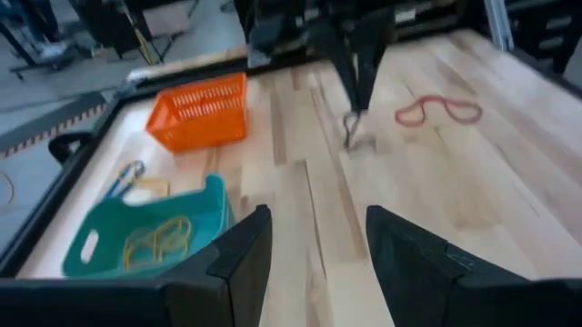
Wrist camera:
If something struck the teal basket at (114, 219) on its left as seen in the photo, would the teal basket at (114, 219) move toward the middle or the edge of the frame? Return JSON. Answer: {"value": "the middle"}
Should someone behind the camera, looking the same way, grab the orange basket at (196, 127) with their left or right hand to avoid reaching across their body? Return JSON. Answer: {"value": "left"}
If x were measured leftward from the right edge, which of the orange basket at (196, 127) and the image centre would have the higher x, the centre or the object? Return JSON. Answer: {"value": "the object"}
